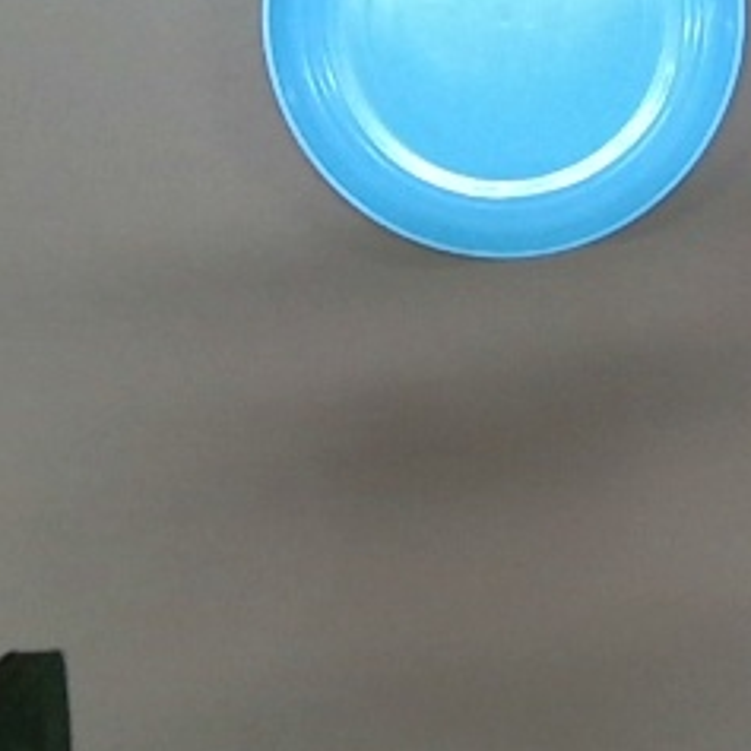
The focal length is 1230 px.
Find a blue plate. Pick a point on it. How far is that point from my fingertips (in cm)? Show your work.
Where the fingertips would meet: at (433, 677), depth ≈ 16.4 cm
Blue plate: at (505, 1), depth ≈ 51.9 cm
Forward = object depth - fingertip depth = 51.9 - 16.4 = 35.5 cm
Right of the fingertips ≈ 0.8 cm
Down from the fingertips ≈ -15.2 cm
Distance = √(forward² + right² + down²) = √(35.5² + 0.8² + (-15.2)²) = 38.6 cm
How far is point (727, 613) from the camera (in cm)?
57.9
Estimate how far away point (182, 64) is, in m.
0.53
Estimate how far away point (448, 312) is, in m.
0.55
